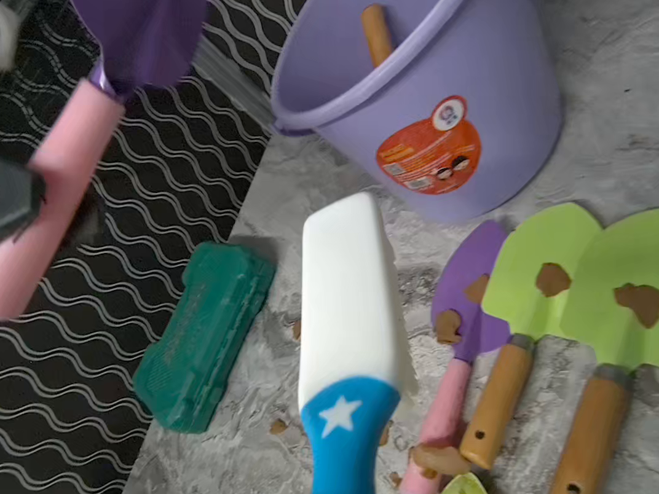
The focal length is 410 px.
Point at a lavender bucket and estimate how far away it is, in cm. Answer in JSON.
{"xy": [438, 99], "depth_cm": 26.9}
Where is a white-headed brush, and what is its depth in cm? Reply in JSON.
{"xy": [347, 321], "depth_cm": 13.0}
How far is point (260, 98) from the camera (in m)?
0.82
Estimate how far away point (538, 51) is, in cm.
29.9
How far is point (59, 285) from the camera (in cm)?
62.1
